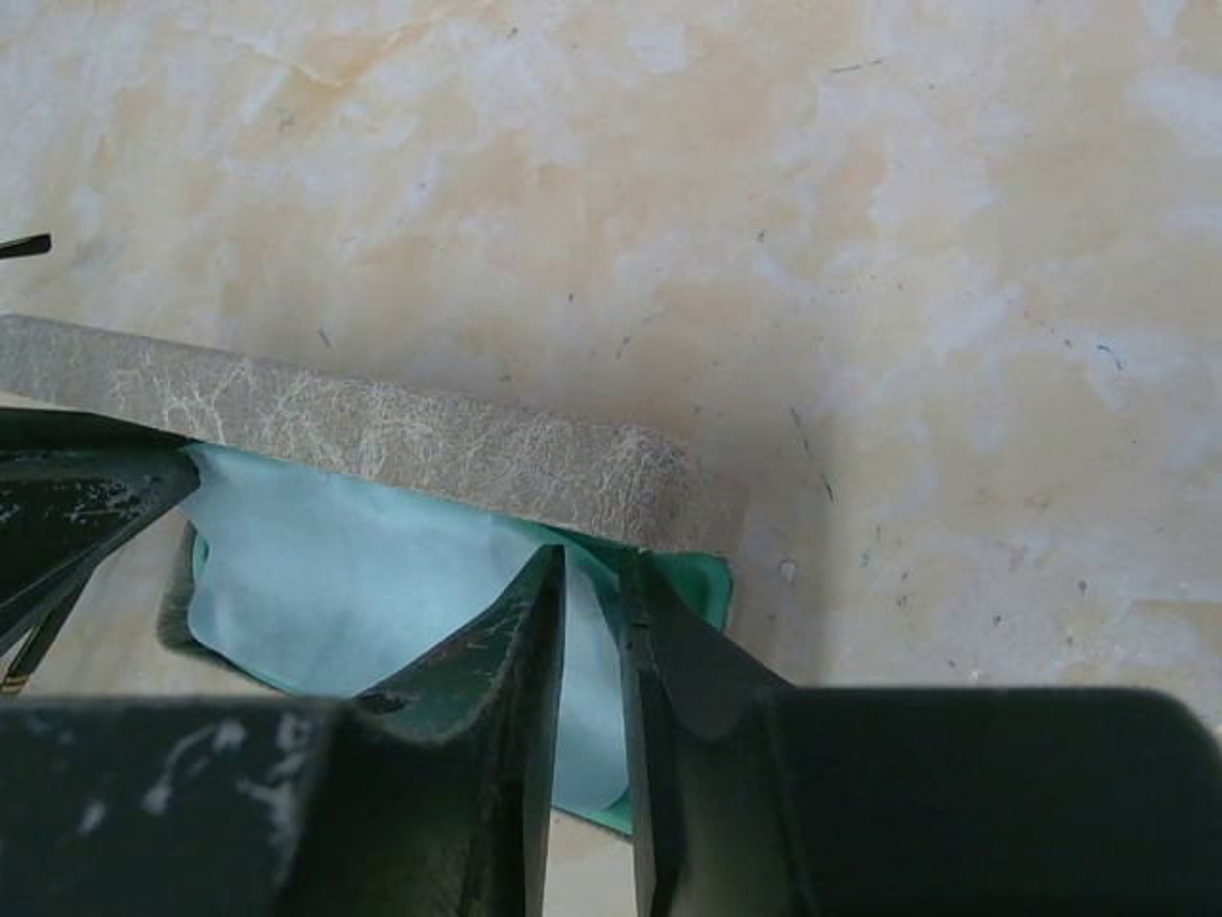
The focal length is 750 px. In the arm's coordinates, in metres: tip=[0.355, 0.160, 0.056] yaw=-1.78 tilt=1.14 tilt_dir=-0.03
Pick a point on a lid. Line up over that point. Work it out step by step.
Lid: at (382, 449)
Going straight down, the gripper lands at: (592, 566)
Error right in the picture ≈ -0.018 m
Error up in the picture ≈ 0.014 m
Picture right, in the arm's axes = (cos(yaw), sin(yaw)) = (cos(-1.78), sin(-1.78)) = (-0.208, -0.978)
Picture up, in the arm's axes = (-sin(yaw), cos(yaw)) = (0.978, -0.208)
Move = error right × picture right + error up × picture up = -0.018 × (-0.208, -0.978) + 0.014 × (0.978, -0.208) = (0.017, 0.015) m
New position = tip + move = (0.355, 0.160) + (0.017, 0.015) = (0.372, 0.175) m
Length of the move = √(0.017² + 0.015²) = 0.023 m
Lined up before moving (within 0.02 m)? 0.023 ≥ 0.02, so no
